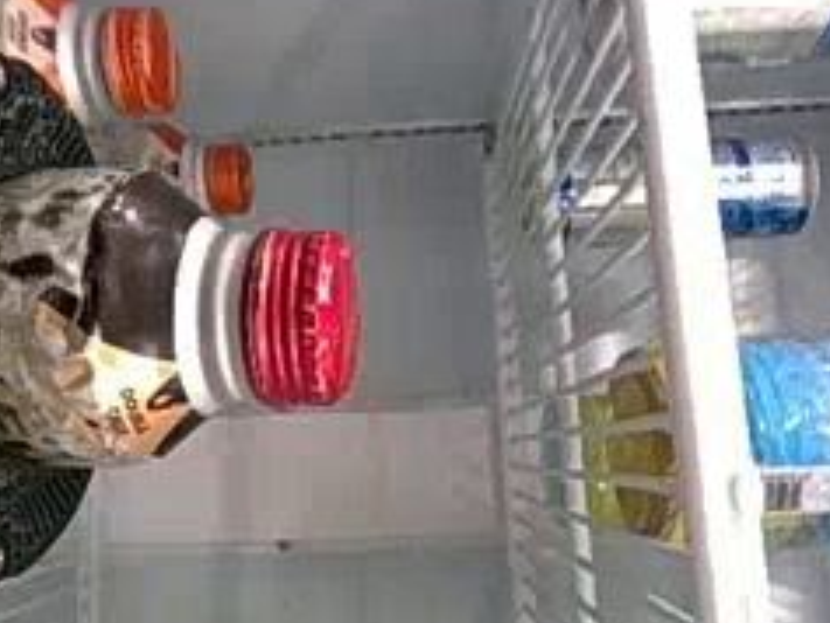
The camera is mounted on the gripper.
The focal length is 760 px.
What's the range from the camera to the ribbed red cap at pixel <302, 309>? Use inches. Around 6.0in.
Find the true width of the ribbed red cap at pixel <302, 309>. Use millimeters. Around 23mm across.
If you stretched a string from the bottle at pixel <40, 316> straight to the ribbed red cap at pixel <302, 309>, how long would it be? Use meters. 0.050m or so.
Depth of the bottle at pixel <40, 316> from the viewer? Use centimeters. It's 14.3cm away.
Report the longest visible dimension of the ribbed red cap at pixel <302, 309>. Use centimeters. About 3.5cm.
